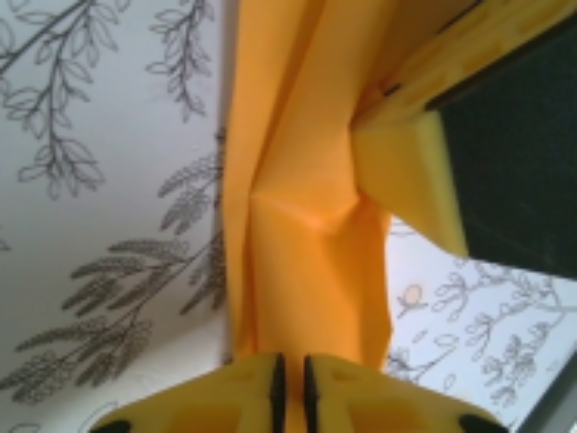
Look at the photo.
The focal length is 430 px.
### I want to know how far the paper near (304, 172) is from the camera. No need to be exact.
105 mm.

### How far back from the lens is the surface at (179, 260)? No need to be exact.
102 mm.

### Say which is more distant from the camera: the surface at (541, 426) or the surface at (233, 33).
The surface at (541, 426).

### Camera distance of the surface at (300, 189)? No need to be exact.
106 mm.

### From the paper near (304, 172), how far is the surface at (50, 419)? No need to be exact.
81 mm.

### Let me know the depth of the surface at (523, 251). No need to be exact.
85 mm.

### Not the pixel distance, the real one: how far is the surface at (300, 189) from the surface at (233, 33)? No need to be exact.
40 mm.

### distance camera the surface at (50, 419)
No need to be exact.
95 mm.

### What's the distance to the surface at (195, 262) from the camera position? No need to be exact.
104 mm.

